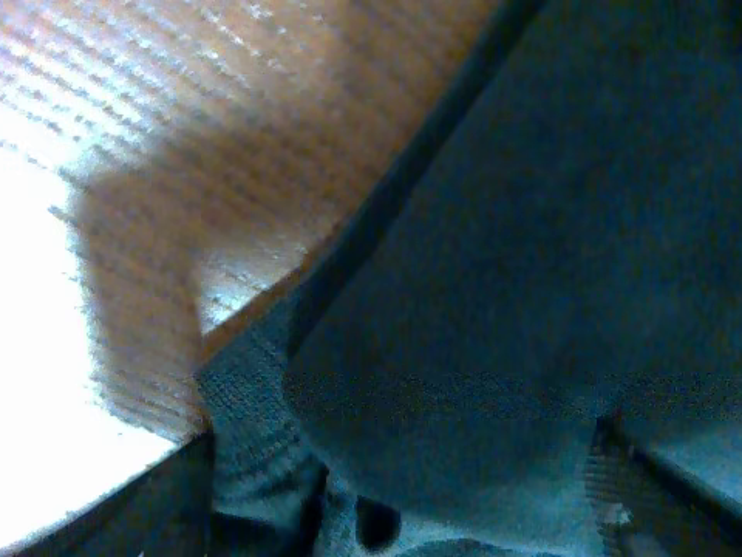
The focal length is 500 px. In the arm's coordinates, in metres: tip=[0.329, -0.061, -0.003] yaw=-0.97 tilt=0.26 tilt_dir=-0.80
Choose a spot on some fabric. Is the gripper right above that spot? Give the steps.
Fabric: at (600, 273)
Where the gripper would land: (398, 457)
Offset right in the picture ≈ 0.038 m
Offset up in the picture ≈ 0.034 m
Picture right, in the arm's axes = (cos(yaw), sin(yaw)) = (cos(-0.97), sin(-0.97)) = (0.565, -0.825)
Picture up, in the arm's axes = (-sin(yaw), cos(yaw)) = (0.825, 0.565)
Move = offset right * picture right + offset up * picture up = 0.038 * (0.565, -0.825) + 0.034 * (0.825, 0.565) = (0.050, -0.012) m
New position = tip + move = (0.329, -0.061) + (0.050, -0.012) = (0.379, -0.073) m
Distance to move = sqrt(0.050^2 + (-0.012)^2) = 0.051 m
Lined up (within 0.02 m)? 0.051 >= 0.02, so no
